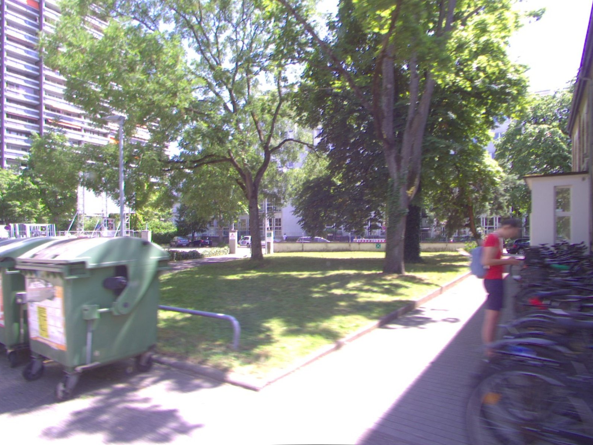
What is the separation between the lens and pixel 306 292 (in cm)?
845

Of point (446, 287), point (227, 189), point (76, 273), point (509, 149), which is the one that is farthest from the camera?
point (509, 149)

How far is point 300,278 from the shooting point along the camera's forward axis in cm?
1101

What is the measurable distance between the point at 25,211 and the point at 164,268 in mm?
62302

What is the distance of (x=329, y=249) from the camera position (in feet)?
96.4

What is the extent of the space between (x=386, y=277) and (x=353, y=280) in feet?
3.56

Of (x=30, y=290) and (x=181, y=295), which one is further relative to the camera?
(x=181, y=295)

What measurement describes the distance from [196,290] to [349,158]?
1163 cm

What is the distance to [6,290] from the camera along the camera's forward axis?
4.28 m

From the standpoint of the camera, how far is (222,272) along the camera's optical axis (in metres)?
13.5

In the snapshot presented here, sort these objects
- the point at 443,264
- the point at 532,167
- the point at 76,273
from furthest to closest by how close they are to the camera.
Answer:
the point at 532,167 > the point at 443,264 > the point at 76,273

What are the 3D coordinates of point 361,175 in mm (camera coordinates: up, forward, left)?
(2760, 21949, -3994)

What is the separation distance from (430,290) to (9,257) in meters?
8.15

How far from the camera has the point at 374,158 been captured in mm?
17747

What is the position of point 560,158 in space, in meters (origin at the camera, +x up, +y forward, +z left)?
(4.68, 26.86, -20.21)

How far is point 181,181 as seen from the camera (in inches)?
720

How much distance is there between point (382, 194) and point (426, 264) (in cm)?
399

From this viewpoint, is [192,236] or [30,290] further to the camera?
[192,236]

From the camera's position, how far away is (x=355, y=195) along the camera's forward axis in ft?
56.8

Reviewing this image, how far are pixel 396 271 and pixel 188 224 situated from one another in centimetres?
4867

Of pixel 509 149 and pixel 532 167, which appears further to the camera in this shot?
pixel 509 149

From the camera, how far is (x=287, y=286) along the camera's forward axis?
9.39 metres

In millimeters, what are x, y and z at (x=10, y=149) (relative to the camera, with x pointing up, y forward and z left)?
(12984, 71063, 53099)
